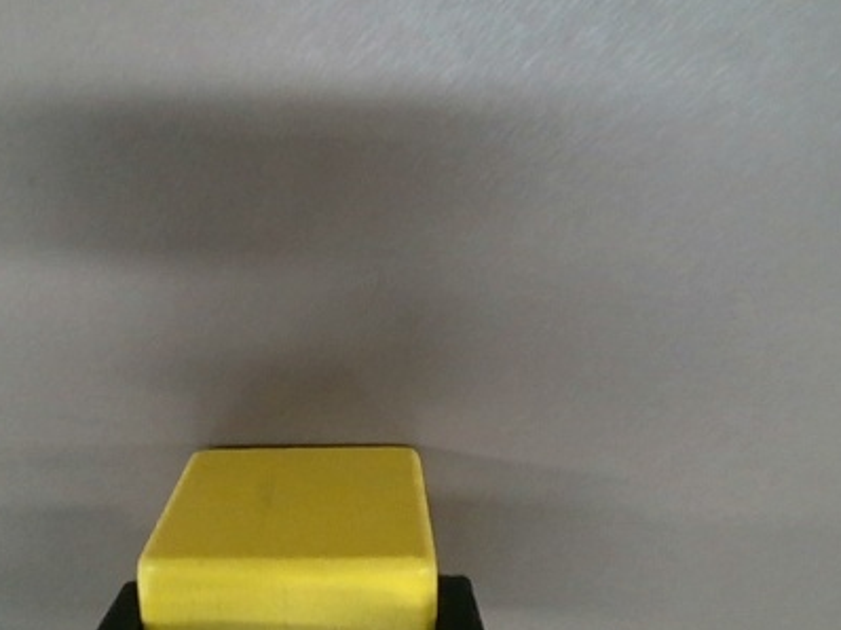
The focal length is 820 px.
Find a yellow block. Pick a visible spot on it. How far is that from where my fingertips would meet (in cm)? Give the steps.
Where the fingertips would meet: at (295, 618), depth: about 16.4 cm
Yellow block: at (286, 569), depth: about 13.4 cm
Ahead = object depth - fingertip depth = 13.4 - 16.4 = -3.0 cm
Right of the fingertips: about 0.0 cm
Down from the fingertips: about -1.9 cm
Distance = sqrt(ahead^2 + right^2 + down^2) = sqrt((-3.0)^2 + 0.0^2 + (-1.9)^2) = 3.6 cm
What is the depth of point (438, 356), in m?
0.17
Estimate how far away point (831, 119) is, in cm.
15.7
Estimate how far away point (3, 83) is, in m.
0.16
